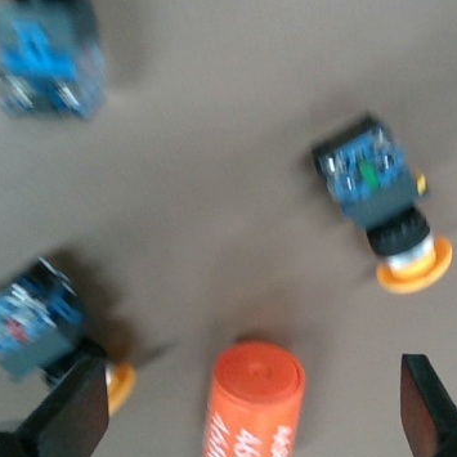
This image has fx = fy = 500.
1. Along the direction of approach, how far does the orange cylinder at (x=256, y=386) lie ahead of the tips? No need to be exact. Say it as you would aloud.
Seven centimetres.
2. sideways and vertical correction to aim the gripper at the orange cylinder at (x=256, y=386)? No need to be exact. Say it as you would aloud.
Left: one centimetre, then down: five centimetres.
